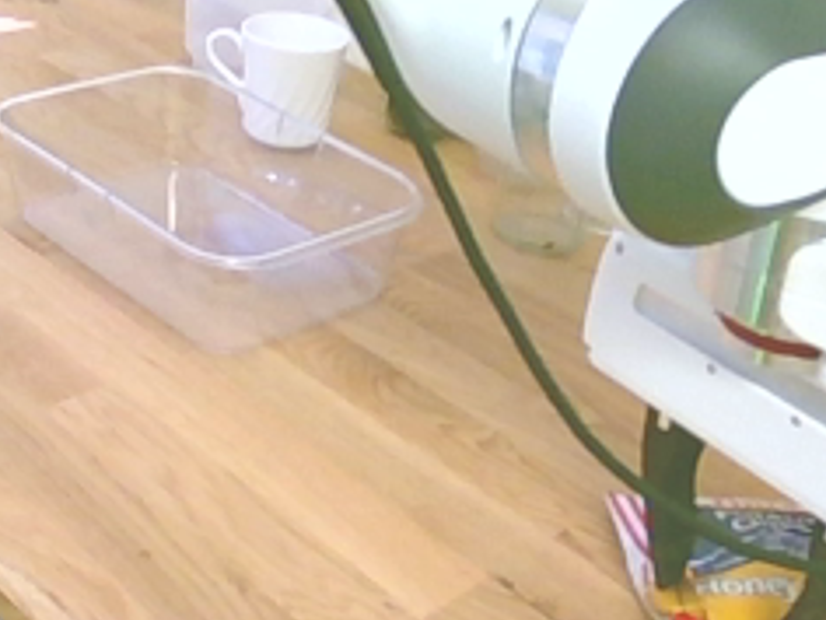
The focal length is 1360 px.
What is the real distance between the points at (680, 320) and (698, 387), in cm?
2.8
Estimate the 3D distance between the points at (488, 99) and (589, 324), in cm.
19.6
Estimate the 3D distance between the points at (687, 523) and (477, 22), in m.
0.288
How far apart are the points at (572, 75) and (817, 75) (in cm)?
6.8
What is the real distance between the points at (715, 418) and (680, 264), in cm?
6.5
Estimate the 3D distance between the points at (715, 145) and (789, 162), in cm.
3.0
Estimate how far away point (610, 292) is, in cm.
59.1
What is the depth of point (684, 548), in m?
0.639
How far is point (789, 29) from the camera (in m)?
0.372
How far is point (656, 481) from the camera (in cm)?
61.5
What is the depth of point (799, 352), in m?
0.500
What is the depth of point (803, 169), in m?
0.401
